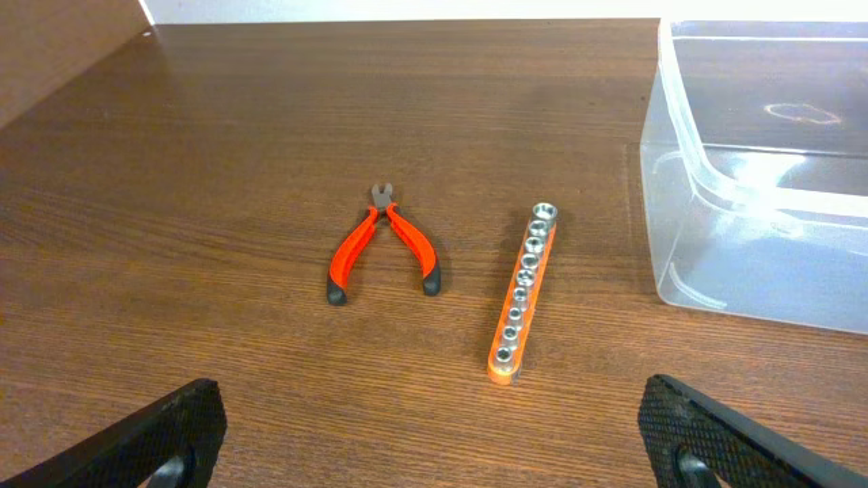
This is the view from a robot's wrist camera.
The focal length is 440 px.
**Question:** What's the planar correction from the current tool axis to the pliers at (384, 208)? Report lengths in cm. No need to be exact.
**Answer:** left: 4, then down: 4

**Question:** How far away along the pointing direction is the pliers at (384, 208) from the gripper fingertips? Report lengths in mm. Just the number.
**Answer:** 230

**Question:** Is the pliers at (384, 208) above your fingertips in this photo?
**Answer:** yes

